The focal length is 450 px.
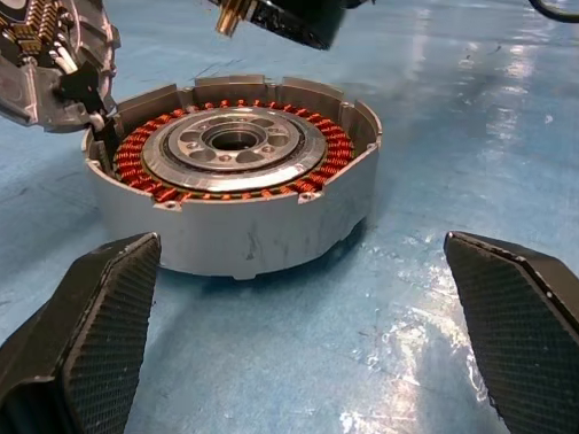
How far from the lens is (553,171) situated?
193 mm

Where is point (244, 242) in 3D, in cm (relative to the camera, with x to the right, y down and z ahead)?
(-1.2, 0.7, 11.7)

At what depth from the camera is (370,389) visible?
0.106m

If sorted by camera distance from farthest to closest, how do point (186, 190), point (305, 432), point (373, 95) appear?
point (373, 95) > point (186, 190) > point (305, 432)

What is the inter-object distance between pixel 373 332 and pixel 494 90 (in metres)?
0.215

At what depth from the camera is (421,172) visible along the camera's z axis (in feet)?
0.628

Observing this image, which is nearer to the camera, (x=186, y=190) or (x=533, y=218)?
(x=186, y=190)

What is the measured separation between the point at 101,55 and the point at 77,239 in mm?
68

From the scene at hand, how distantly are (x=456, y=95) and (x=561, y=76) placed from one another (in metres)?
0.084

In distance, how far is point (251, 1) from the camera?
146 millimetres

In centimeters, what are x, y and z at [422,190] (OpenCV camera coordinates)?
(5.2, -1.1, 18.0)

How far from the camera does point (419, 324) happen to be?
12.2 cm

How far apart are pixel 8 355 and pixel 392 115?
0.711ft

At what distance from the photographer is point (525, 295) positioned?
0.252ft

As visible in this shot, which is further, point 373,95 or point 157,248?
point 373,95

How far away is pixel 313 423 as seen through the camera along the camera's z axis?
9.9 cm

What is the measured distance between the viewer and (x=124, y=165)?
5.53 inches

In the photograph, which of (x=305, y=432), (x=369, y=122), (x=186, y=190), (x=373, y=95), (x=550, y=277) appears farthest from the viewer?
(x=373, y=95)

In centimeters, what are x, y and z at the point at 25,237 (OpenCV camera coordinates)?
(-9.1, 0.7, 15.2)

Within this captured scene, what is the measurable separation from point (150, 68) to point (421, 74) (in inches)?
7.28

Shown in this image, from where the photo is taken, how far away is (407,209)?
16.8 cm

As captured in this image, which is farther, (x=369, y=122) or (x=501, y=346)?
(x=369, y=122)

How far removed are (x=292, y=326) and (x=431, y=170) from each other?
0.104 metres
